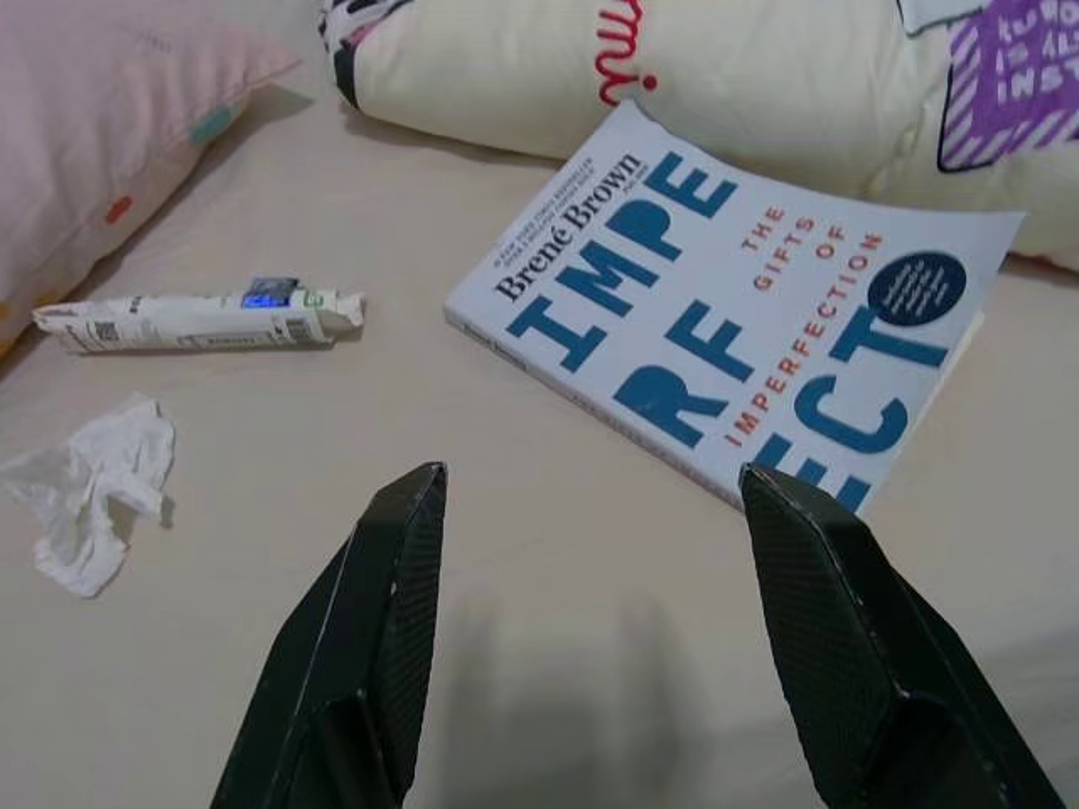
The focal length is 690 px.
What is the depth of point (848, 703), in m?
0.075
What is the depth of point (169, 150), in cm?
36.9
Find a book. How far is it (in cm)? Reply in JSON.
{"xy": [724, 302], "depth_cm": 30.0}
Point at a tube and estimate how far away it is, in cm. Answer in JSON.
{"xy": [198, 319], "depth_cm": 31.3}
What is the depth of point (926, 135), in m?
0.300
